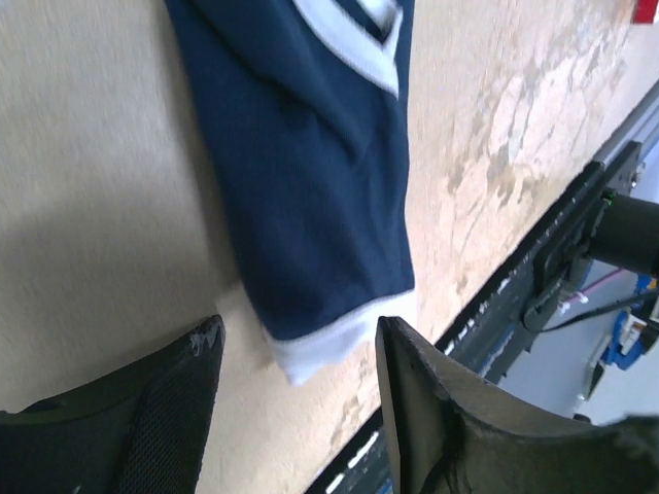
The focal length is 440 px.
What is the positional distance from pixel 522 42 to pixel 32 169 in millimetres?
230

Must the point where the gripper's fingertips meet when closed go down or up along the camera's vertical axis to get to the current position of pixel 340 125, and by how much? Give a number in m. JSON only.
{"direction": "up", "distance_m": 0.062}

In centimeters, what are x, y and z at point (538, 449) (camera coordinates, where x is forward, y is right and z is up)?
(4.4, 2.1, -2.0)

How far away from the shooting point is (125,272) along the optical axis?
0.12m

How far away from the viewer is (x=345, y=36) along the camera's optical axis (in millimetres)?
122

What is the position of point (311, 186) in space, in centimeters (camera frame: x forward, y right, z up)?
(13.2, -0.5, 1.8)

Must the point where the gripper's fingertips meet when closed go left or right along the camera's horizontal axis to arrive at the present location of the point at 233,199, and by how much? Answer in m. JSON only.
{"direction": "left", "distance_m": 0.021}

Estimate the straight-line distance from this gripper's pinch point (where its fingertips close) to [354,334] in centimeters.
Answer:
2.6

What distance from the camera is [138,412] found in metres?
0.08

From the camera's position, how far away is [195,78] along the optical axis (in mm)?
113

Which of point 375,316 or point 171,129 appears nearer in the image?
point 171,129

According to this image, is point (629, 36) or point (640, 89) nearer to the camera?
point (629, 36)

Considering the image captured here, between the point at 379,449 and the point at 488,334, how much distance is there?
0.413 feet

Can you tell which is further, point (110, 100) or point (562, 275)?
point (562, 275)

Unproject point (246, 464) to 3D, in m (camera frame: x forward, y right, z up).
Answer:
(0.190, -0.036, -0.094)

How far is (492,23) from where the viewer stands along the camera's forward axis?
20.3 centimetres

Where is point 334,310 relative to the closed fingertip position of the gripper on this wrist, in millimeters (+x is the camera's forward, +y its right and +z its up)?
(7, 9, 4)

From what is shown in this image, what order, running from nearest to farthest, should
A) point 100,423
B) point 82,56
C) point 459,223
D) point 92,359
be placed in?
1. point 100,423
2. point 82,56
3. point 92,359
4. point 459,223

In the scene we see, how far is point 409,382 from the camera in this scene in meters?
0.11

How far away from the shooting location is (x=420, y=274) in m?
0.24

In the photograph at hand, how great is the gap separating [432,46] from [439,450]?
0.16 metres

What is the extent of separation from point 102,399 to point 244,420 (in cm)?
11.2

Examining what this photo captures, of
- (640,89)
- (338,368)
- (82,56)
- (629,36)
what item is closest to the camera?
(82,56)

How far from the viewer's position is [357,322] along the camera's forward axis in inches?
6.48

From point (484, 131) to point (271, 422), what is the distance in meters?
0.18

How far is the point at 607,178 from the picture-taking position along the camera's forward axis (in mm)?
398

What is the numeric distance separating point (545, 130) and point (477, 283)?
11.0 centimetres
